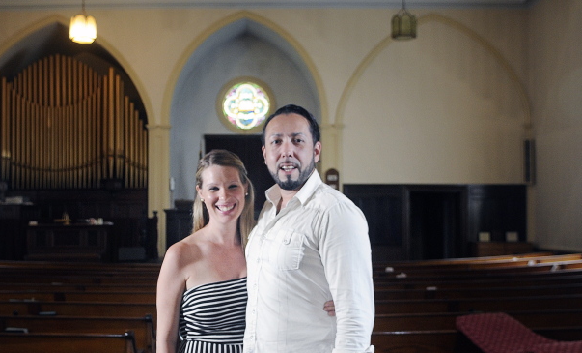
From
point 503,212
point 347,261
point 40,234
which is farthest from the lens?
point 503,212

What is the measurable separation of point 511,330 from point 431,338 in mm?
399

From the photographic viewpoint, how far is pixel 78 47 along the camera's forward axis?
11957 millimetres

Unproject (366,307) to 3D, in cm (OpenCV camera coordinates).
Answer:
(16, 28, 141)

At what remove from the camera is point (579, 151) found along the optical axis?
32.6 ft

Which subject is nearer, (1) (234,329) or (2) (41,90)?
(1) (234,329)

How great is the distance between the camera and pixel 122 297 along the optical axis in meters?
4.51

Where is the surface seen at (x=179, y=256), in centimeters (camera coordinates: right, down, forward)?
(-28, 20, 163)

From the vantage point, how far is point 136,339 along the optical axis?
3538 millimetres

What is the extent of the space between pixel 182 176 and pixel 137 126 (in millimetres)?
1451

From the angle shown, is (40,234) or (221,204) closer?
(221,204)

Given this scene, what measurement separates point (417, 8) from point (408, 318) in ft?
28.6

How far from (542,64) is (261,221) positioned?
34.4ft

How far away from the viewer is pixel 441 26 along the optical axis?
11598mm

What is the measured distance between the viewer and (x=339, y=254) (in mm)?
1429

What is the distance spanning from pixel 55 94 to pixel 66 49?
4.11 feet

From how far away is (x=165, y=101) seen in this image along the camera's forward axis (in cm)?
1117

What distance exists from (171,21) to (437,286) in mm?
7560

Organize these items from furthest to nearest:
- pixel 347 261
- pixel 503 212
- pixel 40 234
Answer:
pixel 503 212 → pixel 40 234 → pixel 347 261

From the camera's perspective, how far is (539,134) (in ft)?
36.9

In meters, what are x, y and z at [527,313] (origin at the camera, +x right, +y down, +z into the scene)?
(1.32, 0.77, 3.78)

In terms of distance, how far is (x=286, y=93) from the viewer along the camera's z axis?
41.4 ft
